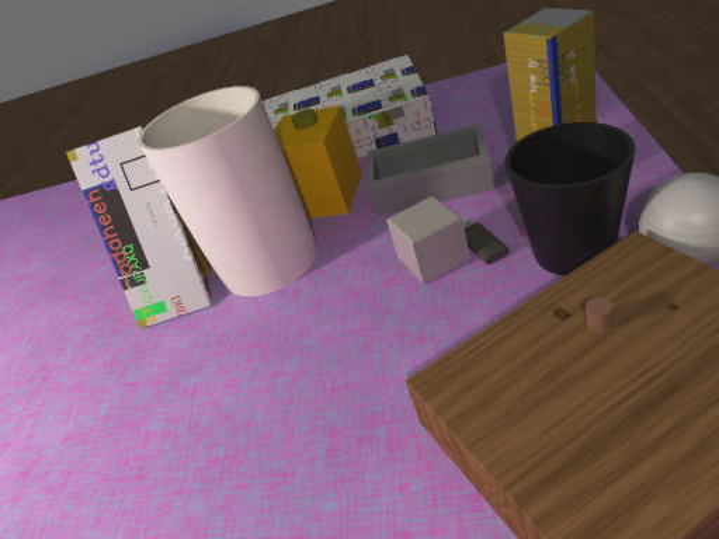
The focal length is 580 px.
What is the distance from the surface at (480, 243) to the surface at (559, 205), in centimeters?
8.8 centimeters
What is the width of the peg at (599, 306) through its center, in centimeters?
1.3 centimeters
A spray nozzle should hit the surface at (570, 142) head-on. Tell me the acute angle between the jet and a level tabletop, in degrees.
9°
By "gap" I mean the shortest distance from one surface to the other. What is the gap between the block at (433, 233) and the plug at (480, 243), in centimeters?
0.5 centimeters
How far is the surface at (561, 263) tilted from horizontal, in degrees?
82°
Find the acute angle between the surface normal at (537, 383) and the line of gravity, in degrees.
0°
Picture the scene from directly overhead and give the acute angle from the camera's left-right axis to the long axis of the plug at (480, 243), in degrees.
69°
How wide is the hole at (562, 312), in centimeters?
0.9 centimeters
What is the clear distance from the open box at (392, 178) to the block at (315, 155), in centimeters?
1.7 centimeters
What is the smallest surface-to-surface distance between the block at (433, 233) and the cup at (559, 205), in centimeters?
3.8 centimeters
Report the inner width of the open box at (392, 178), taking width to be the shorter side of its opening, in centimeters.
4.7 centimeters
